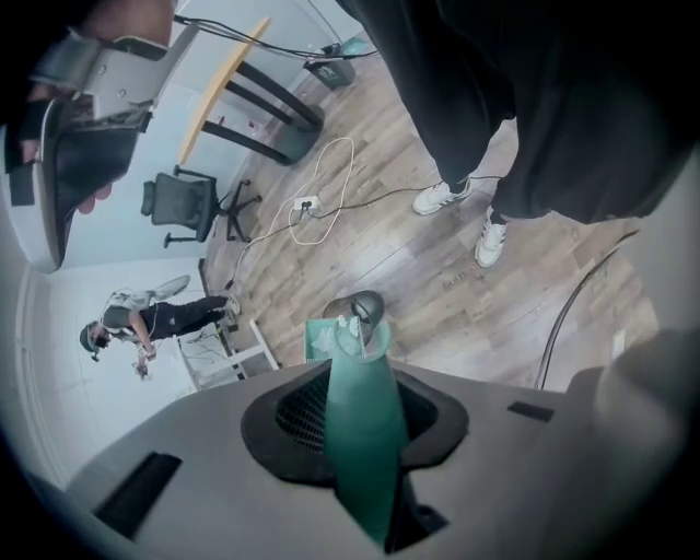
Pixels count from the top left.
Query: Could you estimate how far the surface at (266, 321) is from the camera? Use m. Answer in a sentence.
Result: The surface at (266, 321) sits 1.44 m from the camera.
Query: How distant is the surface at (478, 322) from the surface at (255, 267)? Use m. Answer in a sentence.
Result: The distance separating the surface at (255, 267) and the surface at (478, 322) is roughly 1.74 m.
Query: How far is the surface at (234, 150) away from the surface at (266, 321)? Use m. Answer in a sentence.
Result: The distance of the surface at (234, 150) from the surface at (266, 321) is about 1.91 m.
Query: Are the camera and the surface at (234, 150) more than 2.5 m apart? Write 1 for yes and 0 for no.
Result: 0
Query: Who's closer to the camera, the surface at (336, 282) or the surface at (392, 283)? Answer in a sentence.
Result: Of the surface at (336, 282) and the surface at (392, 283), the lower depth value goes to the surface at (392, 283).
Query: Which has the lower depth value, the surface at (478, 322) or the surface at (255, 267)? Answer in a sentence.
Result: When the surface at (478, 322) and the surface at (255, 267) are compared by distance to the camera, the closer is the surface at (478, 322).
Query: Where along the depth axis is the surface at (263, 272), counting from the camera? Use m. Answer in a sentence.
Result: The camera's distance to the surface at (263, 272) comes out to 1.38 m.
